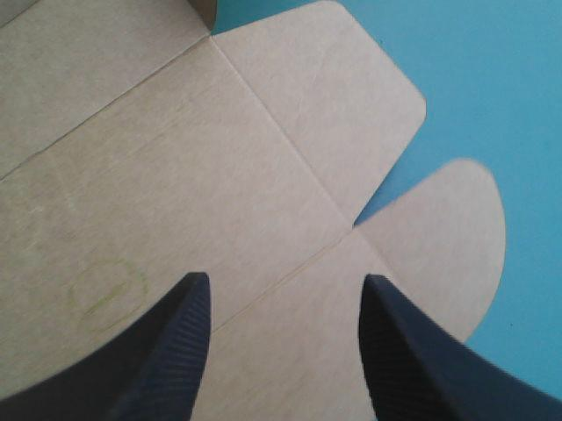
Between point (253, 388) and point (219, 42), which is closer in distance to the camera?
point (253, 388)

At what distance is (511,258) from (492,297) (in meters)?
0.035

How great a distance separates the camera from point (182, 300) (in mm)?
99

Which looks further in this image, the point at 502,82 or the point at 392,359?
the point at 502,82

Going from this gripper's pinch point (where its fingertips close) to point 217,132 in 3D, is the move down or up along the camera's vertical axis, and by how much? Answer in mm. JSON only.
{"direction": "up", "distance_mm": 79}

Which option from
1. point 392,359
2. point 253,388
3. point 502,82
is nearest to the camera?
point 392,359

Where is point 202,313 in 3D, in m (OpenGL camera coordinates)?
(-0.020, -0.031, -0.111)

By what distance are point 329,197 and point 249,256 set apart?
0.078m

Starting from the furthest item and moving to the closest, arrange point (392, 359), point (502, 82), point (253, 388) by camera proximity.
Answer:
point (502, 82), point (253, 388), point (392, 359)

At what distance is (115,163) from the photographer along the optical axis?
342 mm

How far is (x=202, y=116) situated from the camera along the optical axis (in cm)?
36.0

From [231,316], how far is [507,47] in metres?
0.338

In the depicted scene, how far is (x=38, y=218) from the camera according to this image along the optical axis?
1.084ft

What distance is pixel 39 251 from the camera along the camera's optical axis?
1.059 ft

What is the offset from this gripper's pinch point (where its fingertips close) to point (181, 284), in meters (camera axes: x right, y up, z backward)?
(-0.026, 0.009, 0.015)

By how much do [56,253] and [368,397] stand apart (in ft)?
0.803

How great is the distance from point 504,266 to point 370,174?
0.121 metres

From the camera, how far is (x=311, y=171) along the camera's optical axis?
1.148ft

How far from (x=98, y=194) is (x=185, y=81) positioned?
11.8 cm

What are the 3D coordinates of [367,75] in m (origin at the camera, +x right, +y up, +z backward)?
(0.077, 0.101, -0.384)

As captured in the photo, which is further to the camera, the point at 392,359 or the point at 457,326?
the point at 457,326

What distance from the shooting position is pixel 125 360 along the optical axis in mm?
76

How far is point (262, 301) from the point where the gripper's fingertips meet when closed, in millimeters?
198

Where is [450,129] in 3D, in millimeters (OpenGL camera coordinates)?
(144, 51, -367)

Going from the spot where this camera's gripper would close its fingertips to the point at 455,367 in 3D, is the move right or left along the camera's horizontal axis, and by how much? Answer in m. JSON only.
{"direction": "right", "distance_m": 0.029}

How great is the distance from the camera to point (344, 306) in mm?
315

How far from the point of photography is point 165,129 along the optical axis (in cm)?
35.4
